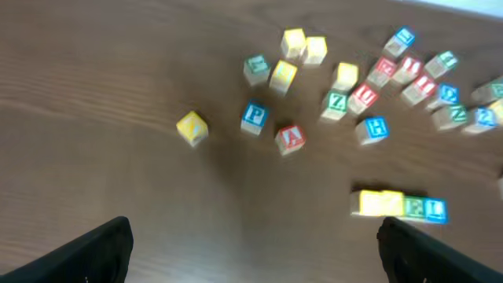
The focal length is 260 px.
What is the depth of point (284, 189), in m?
0.357
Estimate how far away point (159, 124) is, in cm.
36.6
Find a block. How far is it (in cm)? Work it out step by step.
Position in the image: (191, 126)
Endpoints: (183, 137), (202, 120)
Size in the image = √((202 − 183)² + (137 − 120)²) = 25 px
True size ≈ 3.4 cm
Depth = focal length × true size / size in the image = 260 × 3.4 / 25 = 35.4 cm
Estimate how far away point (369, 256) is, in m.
0.341
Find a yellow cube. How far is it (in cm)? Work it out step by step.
Position in the image: (294, 36)
Endpoints: (293, 29), (293, 57)
Size in the image = 57 − 29 = 28 px
True size ≈ 4.3 cm
Depth = focal length × true size / size in the image = 260 × 4.3 / 28 = 39.9 cm
